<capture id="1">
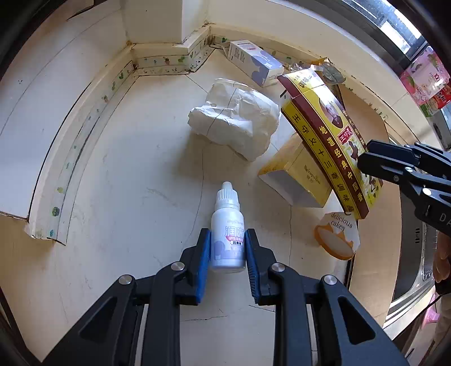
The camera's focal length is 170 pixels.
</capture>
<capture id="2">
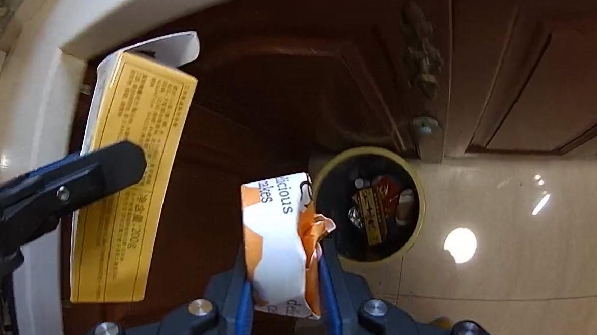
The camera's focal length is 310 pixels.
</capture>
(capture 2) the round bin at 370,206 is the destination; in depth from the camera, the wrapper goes farther
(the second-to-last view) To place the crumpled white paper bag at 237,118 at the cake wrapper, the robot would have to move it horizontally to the right in the image.
